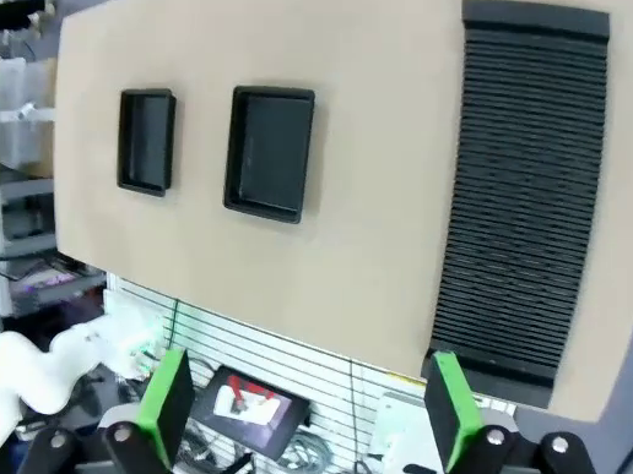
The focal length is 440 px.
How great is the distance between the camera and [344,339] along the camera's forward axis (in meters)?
0.654

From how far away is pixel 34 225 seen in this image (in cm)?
226.2

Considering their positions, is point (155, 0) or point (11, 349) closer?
point (155, 0)

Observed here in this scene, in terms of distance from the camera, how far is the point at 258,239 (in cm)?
69.4

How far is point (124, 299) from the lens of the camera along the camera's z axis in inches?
43.27

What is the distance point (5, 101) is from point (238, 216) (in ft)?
5.972

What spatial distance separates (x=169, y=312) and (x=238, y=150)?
1.745 ft

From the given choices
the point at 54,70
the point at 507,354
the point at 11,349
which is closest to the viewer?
the point at 507,354

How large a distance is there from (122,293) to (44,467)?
1134 mm

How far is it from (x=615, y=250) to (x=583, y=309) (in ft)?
0.279

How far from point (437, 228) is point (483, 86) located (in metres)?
0.193

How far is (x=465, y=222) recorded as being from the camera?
1.713 feet

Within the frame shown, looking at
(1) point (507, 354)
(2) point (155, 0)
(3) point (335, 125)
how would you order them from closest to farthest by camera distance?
(1) point (507, 354) → (3) point (335, 125) → (2) point (155, 0)

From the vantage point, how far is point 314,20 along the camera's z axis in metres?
0.581

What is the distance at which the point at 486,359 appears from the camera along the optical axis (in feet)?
1.745

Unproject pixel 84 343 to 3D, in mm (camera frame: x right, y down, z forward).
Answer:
(-553, 254, 921)

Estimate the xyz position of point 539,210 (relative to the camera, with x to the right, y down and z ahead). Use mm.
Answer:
(265, -33, 476)

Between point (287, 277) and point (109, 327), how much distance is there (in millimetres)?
592

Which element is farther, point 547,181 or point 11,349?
point 11,349

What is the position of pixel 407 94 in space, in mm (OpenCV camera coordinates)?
(120, -185, 544)

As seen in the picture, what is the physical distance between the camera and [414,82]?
0.537 m

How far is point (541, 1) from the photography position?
439 millimetres

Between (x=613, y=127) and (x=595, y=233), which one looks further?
(x=595, y=233)
